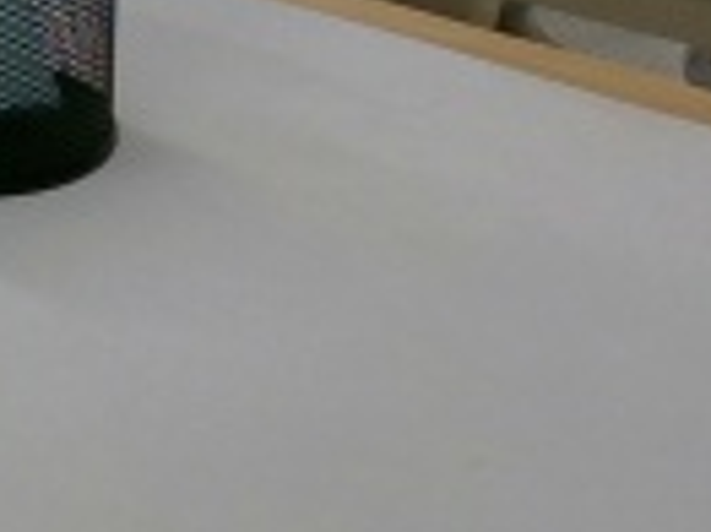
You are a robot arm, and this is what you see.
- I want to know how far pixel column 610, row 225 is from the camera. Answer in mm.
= 351
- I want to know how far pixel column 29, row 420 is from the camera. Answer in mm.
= 236
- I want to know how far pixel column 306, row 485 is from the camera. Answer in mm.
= 232
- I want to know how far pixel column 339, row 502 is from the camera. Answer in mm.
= 229
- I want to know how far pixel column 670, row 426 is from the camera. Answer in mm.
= 268
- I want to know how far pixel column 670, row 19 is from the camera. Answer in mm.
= 1475
